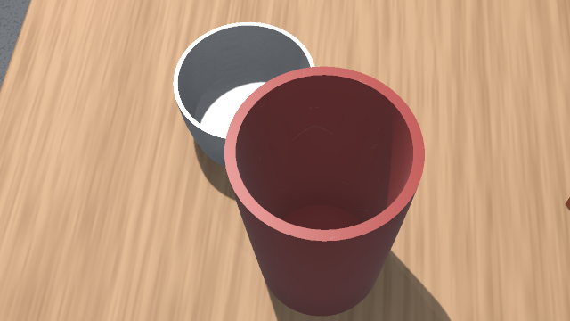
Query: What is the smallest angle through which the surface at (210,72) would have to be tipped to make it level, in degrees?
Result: 82
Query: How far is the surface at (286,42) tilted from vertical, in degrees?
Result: 2
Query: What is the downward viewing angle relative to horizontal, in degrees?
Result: 61
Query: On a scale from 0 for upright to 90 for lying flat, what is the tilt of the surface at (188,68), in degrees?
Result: 3
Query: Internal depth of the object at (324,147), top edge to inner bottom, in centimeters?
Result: 11.5
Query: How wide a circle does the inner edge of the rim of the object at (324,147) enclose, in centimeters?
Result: 7.1
